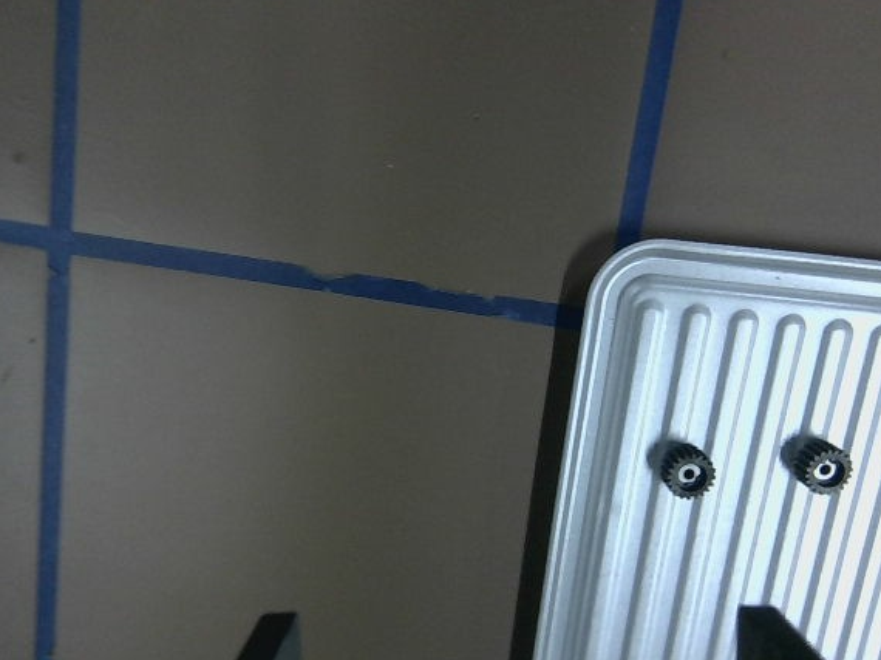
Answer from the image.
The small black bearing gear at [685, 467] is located 16.8 cm from the end effector's fingertips.
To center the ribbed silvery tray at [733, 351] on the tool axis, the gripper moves 10.3 cm right and 4.8 cm up.
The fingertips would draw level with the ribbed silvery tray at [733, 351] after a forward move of 15.1 cm.
